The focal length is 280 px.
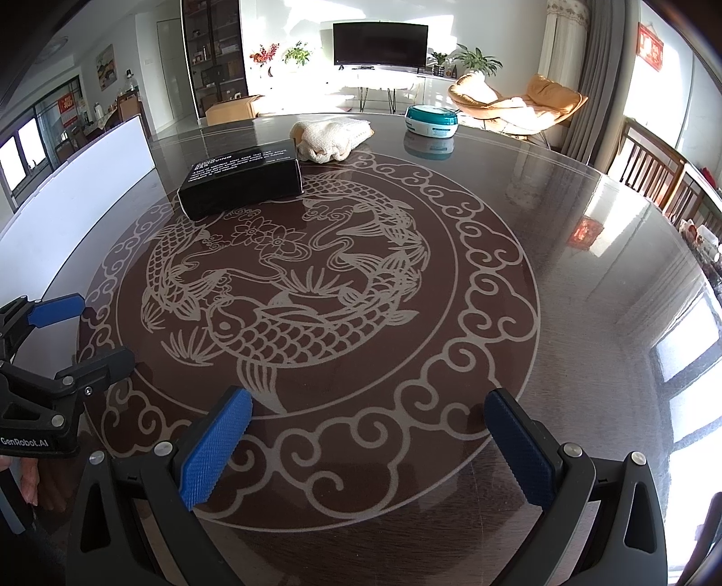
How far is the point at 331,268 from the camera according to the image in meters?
0.160

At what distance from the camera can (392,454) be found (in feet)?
0.331

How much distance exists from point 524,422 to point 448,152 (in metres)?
0.300

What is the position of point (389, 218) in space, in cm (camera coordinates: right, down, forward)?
(1.7, -6.5, 19.1)

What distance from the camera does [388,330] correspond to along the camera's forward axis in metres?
0.136

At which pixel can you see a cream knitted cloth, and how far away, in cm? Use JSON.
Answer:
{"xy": [330, 135], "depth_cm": 21.5}

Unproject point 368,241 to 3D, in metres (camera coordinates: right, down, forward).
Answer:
(0.002, -0.044, 0.175)

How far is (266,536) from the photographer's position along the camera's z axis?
0.077 metres

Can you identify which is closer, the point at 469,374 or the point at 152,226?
the point at 469,374

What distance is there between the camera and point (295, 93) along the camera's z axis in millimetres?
2079

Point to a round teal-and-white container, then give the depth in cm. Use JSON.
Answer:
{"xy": [432, 120], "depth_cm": 28.5}

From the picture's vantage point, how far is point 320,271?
15.9cm

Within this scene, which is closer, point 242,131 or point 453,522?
point 453,522

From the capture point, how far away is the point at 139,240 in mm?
188

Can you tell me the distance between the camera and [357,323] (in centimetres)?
13.8

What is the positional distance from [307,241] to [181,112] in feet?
14.967

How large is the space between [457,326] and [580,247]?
0.524ft

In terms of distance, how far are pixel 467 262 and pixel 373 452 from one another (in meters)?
0.124

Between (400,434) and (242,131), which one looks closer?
(400,434)
